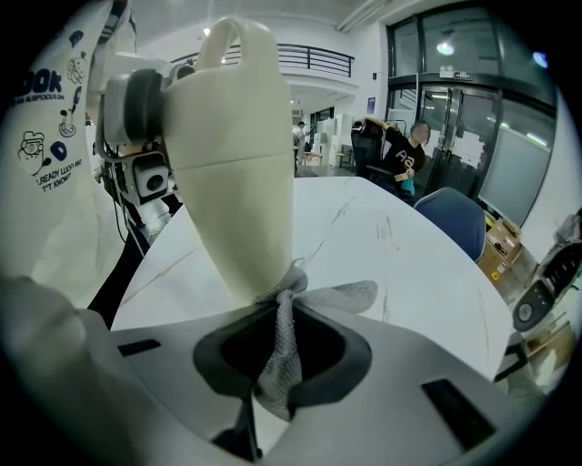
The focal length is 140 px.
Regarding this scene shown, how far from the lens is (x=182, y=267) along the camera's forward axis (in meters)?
0.18

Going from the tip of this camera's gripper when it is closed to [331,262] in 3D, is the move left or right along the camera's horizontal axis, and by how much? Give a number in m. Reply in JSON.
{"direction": "right", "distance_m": 0.073}

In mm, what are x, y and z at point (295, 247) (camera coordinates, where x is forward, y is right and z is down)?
(231, 12, 20)

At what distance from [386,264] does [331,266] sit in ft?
0.31

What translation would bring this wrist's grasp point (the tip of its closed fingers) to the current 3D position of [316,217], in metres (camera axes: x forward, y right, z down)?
(0.194, 0.069, -0.093)

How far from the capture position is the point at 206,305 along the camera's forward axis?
0.471 feet

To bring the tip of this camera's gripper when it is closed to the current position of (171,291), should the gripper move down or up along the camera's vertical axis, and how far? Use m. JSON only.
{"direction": "down", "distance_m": 0.027}

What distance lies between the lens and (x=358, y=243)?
231mm

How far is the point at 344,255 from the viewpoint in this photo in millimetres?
211

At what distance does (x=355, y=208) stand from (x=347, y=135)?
4429 mm

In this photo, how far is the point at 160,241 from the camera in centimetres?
23.2

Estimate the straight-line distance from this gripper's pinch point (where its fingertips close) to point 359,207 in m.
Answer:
0.33

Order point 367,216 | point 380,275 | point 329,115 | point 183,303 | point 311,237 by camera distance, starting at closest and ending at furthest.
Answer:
1. point 183,303
2. point 380,275
3. point 311,237
4. point 367,216
5. point 329,115

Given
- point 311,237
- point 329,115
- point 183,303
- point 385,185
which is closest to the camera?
point 183,303

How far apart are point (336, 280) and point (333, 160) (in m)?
4.44

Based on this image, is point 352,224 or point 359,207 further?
point 359,207

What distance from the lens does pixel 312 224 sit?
279mm

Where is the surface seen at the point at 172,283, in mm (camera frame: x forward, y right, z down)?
(161, -172, 72)

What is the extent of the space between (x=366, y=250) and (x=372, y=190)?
334 mm

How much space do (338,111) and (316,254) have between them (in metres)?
5.34

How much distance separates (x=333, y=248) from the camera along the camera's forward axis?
22.5 centimetres

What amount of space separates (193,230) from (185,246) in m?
0.05

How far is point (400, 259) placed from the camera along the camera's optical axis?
19.5 centimetres

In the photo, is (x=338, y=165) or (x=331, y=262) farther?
(x=338, y=165)

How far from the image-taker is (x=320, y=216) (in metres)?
0.30

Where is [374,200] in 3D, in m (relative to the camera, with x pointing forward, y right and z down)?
(0.370, 0.262, -0.105)

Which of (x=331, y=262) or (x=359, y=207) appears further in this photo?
(x=359, y=207)
